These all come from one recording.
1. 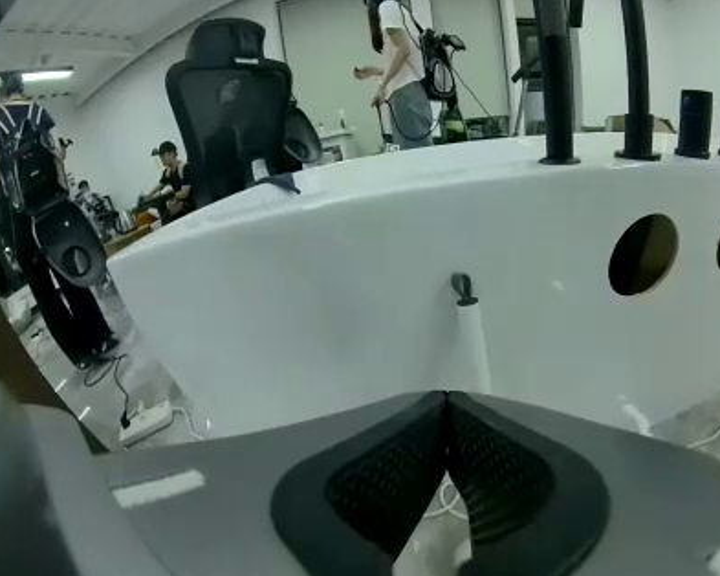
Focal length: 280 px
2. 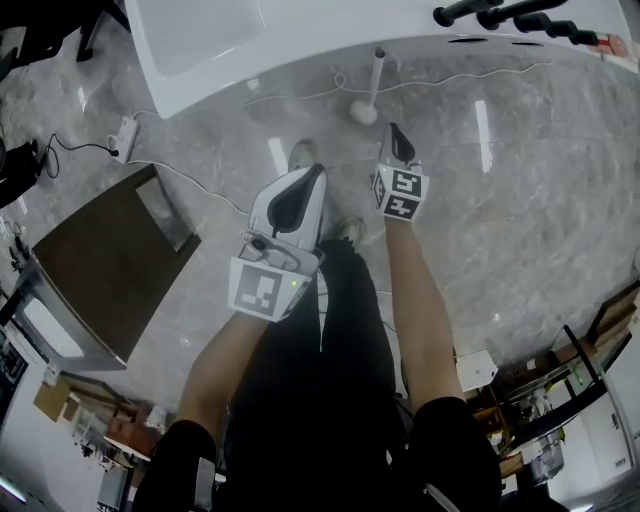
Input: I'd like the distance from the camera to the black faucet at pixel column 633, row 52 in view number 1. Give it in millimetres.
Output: 123
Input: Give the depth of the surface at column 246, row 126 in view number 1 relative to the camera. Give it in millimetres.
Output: 905
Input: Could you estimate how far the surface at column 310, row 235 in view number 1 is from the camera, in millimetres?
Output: 253
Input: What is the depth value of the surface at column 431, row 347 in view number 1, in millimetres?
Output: 273
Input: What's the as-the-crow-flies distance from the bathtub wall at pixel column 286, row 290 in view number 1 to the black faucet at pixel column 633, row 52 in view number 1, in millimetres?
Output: 433
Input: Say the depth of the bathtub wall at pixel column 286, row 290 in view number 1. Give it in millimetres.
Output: 284
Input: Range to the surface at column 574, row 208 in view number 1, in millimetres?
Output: 184
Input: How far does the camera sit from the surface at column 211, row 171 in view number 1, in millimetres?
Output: 898
